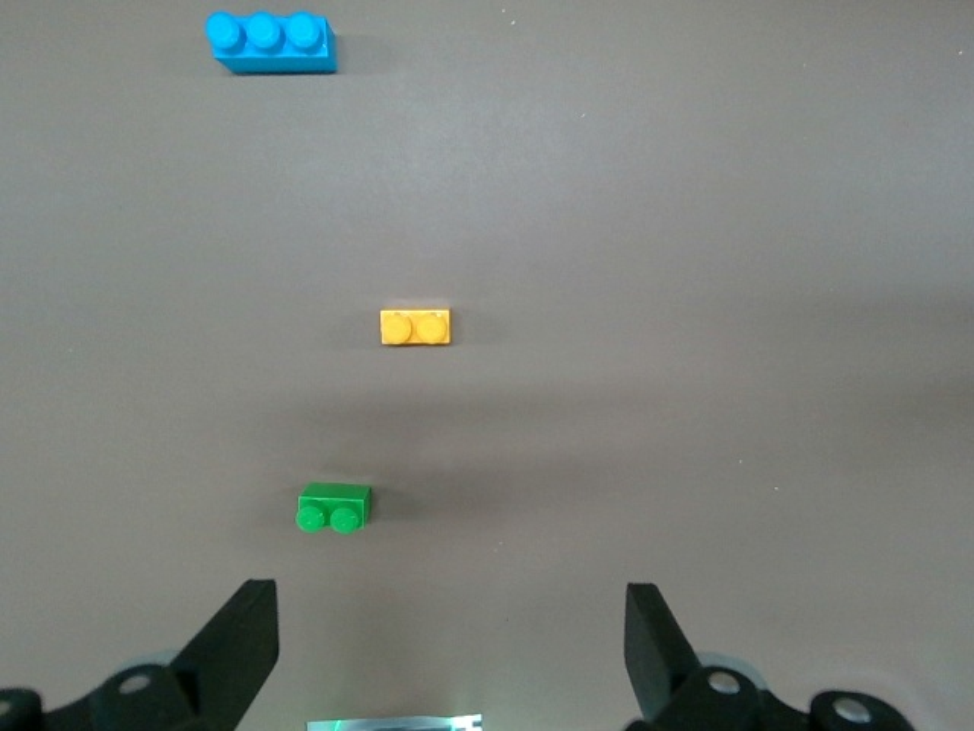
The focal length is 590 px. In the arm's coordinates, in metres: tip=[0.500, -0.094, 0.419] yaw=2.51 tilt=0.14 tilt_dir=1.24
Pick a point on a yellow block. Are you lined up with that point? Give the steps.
Yellow block: at (401, 326)
Spot straight below the gripper: (462, 338)
Offset right in the picture ≈ -0.055 m
Offset up in the picture ≈ 0.021 m
Picture right, in the arm's axes = (cos(yaw), sin(yaw)) = (cos(2.51), sin(2.51)) = (-0.807, 0.590)
Picture up, in the arm's axes = (-sin(yaw), cos(yaw)) = (-0.590, -0.807)
Move = offset right × picture right + offset up × picture up = -0.055 × (-0.807, 0.590) + 0.021 × (-0.590, -0.807) = (0.032, -0.049) m
New position = tip + move = (0.500, -0.094) + (0.032, -0.049) = (0.532, -0.143) m
Length of the move = √(0.032² + (-0.049)²) = 0.059 m
Lined up (within 0.02 m)? 0.059 ≥ 0.02, so no
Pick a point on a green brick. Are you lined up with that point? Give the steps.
Green brick: at (326, 503)
Spot straight below the gripper: (462, 338)
Offset right in the picture ≈ -0.135 m
Offset up in the picture ≈ -0.149 m
Picture right, in the arm's axes = (cos(yaw), sin(yaw)) = (cos(2.51), sin(2.51)) = (-0.807, 0.590)
Picture up, in the arm's axes = (-sin(yaw), cos(yaw)) = (-0.590, -0.807)
Move = offset right × picture right + offset up × picture up = -0.135 × (-0.807, 0.590) + (-0.149) × (-0.590, -0.807) = (0.197, 0.041) m
New position = tip + move = (0.500, -0.094) + (0.197, 0.041) = (0.697, -0.053) m
Length of the move = √(0.197² + 0.041²) = 0.201 m
Lined up (within 0.02 m)? 0.201 ≥ 0.02, so no
